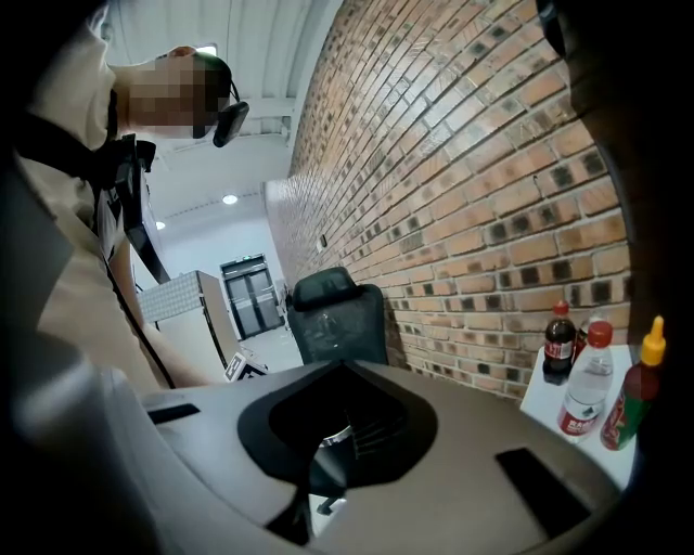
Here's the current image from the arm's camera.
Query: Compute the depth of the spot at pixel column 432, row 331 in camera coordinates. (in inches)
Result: 22.8in or so.
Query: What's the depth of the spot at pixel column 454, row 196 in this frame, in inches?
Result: 14.6in or so.
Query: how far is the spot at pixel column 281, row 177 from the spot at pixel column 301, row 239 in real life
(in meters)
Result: It's about 0.799m.
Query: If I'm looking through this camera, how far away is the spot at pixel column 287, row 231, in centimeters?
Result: Close to 262.5cm.
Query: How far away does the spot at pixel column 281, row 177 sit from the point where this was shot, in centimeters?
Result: That's 171.0cm.
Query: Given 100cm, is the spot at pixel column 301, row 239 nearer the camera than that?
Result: No.
